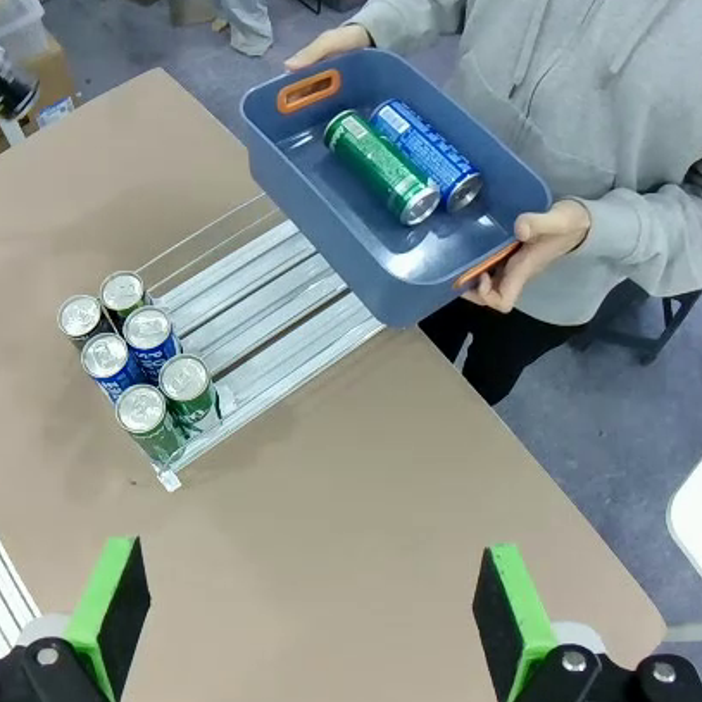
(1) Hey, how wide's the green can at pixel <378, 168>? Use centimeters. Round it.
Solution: 4 centimetres
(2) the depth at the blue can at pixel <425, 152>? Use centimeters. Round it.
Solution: 59 centimetres
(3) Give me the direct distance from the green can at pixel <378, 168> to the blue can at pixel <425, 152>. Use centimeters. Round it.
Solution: 5 centimetres
